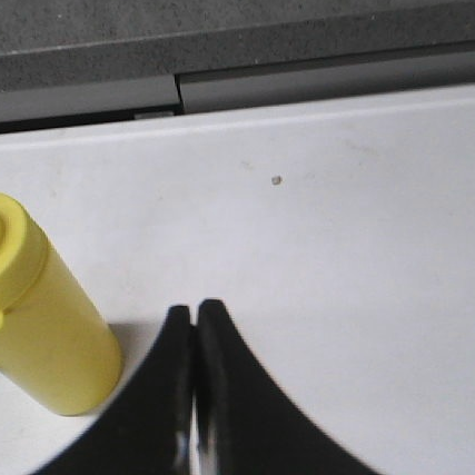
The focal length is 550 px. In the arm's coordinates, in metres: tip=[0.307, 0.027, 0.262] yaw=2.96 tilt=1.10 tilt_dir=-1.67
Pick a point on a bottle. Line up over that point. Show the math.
Bottle: at (11, 297)
Where the gripper would land: below the image
Error right in the image ≈ -0.100 m
Error up in the image ≈ 0.074 m
Image right, in the arm's axes = (cos(yaw), sin(yaw)) = (cos(2.96), sin(2.96)) = (-0.984, 0.181)
Image up, in the arm's axes = (-sin(yaw), cos(yaw)) = (-0.181, -0.984)
Move = error right × image right + error up × image up = -0.100 × (-0.984, 0.181) + 0.074 × (-0.181, -0.984) = (0.085, -0.091) m
Goal = tip + move = (0.307, 0.027) + (0.085, -0.091) = (0.392, -0.064) m
Distance to move = √(0.085² + (-0.091)²) = 0.125 m
Already lined up (within 0.02 m)? 0.125 ≥ 0.02, so no
